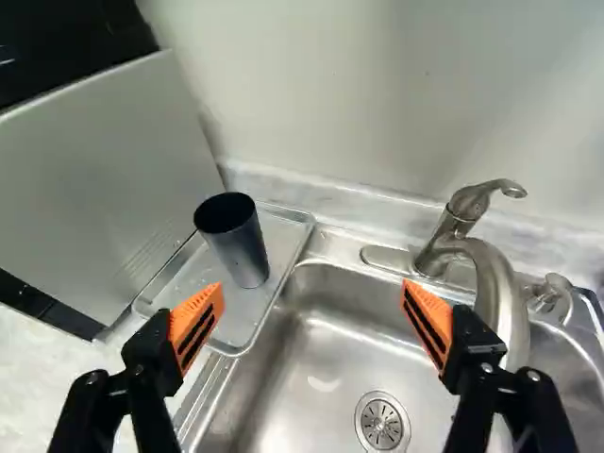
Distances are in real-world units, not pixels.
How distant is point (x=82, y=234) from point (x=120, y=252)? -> 0.061 m
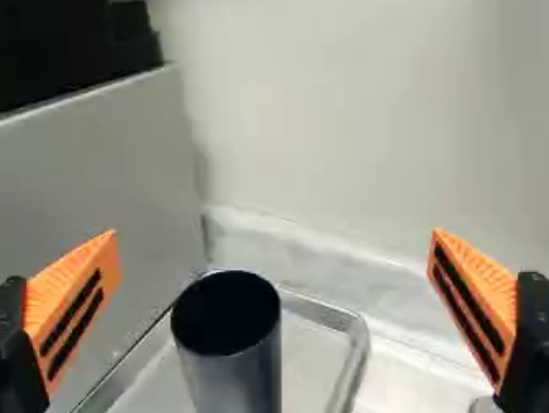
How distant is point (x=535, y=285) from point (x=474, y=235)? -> 0.347 m
